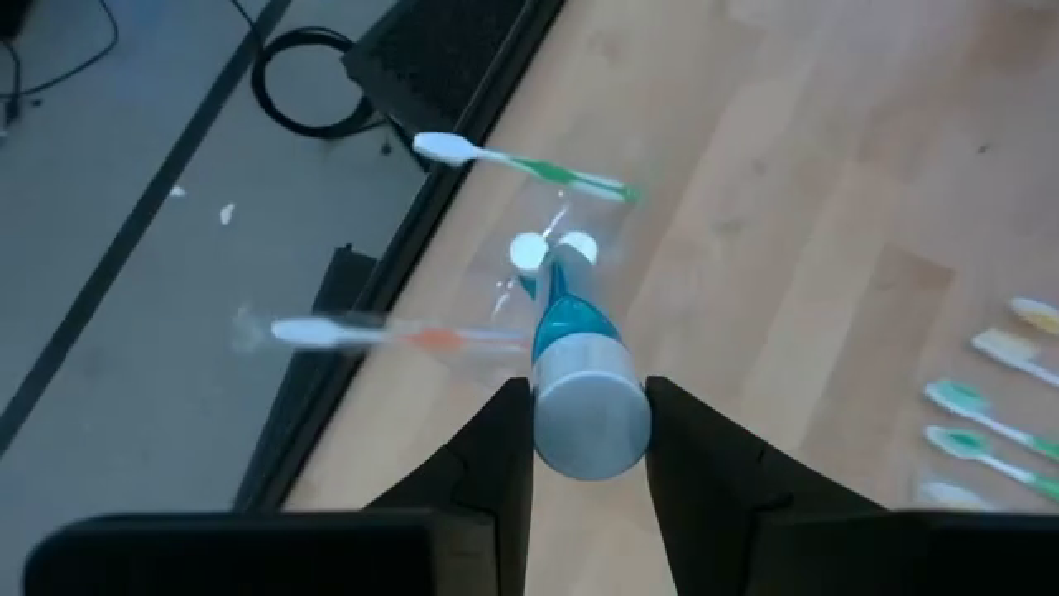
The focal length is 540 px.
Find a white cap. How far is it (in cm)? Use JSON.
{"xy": [593, 408], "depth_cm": 9.4}
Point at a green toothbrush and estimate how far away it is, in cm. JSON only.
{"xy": [953, 396], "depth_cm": 34.2}
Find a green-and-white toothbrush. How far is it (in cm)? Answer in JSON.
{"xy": [442, 148], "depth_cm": 27.7}
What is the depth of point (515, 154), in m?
0.416
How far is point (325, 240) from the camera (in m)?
1.312
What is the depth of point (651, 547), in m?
0.345
